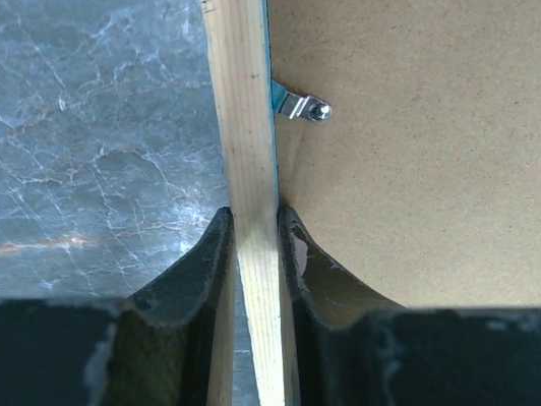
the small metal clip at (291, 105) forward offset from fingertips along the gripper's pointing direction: 0.02 m.
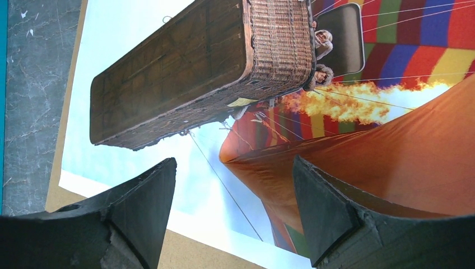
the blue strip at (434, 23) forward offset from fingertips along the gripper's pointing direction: 0.05 m.
